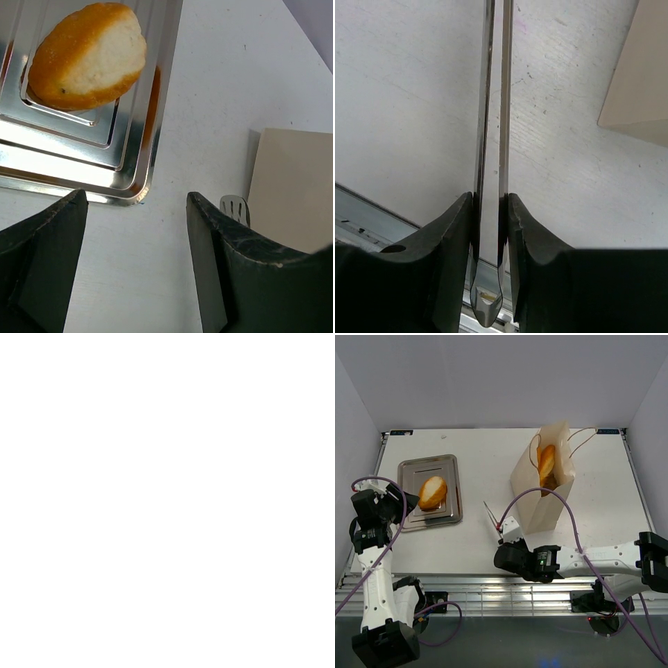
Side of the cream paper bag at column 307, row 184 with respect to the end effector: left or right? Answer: right
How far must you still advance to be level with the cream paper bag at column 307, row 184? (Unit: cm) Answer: 17.7
